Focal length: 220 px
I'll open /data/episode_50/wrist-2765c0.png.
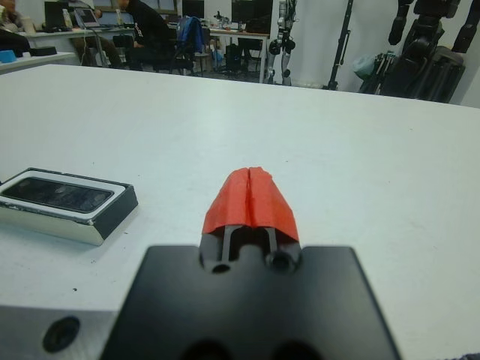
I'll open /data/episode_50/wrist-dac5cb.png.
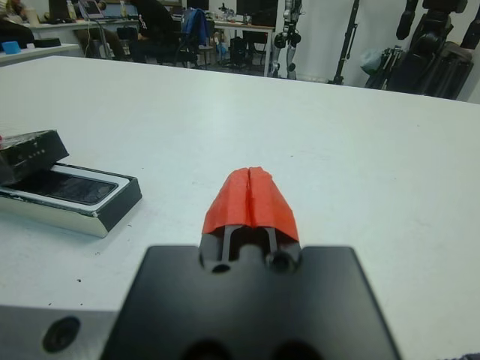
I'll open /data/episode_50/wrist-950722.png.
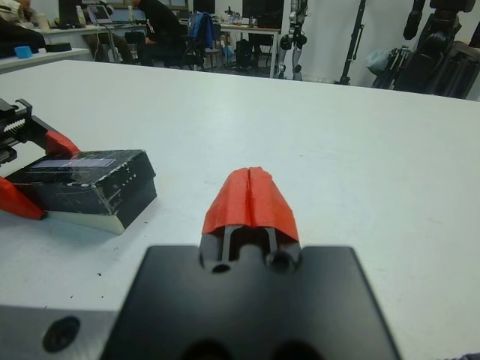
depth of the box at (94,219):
0.16 m.
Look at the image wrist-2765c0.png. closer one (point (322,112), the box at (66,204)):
The box at (66,204).
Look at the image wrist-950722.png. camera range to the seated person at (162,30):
1.95 m.
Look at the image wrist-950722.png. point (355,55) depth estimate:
2.24 m.
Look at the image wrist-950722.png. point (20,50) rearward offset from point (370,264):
0.56 m.
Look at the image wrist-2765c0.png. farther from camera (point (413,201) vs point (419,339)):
Point (413,201).
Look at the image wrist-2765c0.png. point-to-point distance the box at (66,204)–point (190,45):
2.43 m.
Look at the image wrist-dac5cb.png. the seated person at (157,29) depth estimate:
1.94 m.
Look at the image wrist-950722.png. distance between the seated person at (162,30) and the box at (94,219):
2.40 m.
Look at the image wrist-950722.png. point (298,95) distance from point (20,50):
0.94 m.
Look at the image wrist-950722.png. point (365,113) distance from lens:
0.39 m.
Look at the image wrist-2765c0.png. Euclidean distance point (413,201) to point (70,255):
0.29 m.
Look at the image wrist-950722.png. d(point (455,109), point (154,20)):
2.30 m.
